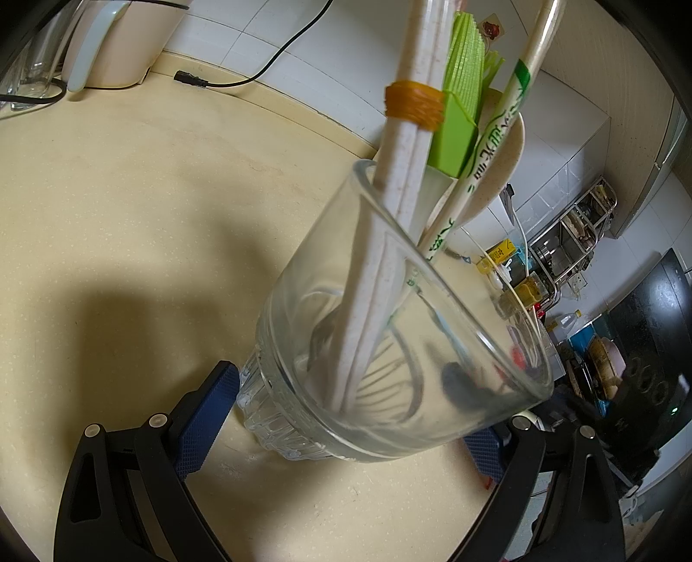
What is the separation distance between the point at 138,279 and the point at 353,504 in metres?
0.209

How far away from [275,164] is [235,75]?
0.219 m

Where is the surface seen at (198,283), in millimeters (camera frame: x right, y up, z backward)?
(-98, 7, -176)

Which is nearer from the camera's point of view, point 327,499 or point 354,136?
point 327,499

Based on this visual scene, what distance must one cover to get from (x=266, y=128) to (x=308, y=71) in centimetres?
14.3

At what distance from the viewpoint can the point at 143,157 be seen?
0.672 ft

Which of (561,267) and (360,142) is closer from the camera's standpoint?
(360,142)

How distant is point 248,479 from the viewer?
4.58 inches

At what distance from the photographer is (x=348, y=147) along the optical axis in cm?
56.9

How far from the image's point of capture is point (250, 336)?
0.587 ft

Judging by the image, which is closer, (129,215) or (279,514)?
(279,514)

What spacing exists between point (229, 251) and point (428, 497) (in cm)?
27.2

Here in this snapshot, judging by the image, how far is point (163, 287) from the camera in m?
0.156

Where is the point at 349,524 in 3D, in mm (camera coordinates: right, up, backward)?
(9, -150, -127)

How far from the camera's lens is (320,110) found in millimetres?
467

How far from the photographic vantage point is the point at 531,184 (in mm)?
543

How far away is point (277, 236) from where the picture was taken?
10.31 inches
